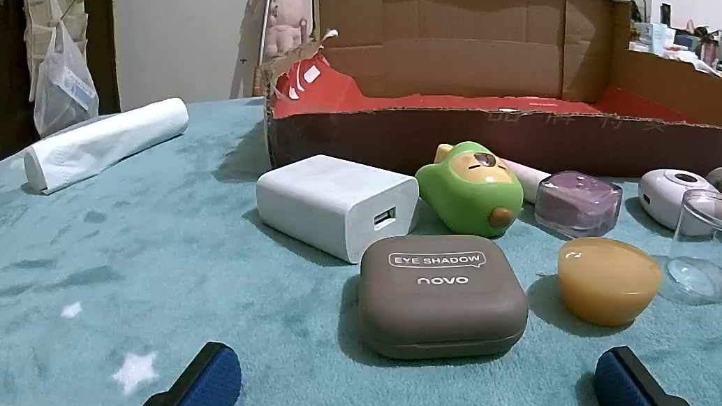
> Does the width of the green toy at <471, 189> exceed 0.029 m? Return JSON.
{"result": true}
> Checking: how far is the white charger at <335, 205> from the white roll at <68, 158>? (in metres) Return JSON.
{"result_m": 0.239}
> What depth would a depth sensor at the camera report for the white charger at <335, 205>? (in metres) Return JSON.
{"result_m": 0.154}
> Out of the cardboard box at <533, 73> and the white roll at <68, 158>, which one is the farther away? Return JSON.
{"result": "cardboard box"}
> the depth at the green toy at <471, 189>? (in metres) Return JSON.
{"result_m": 0.169}
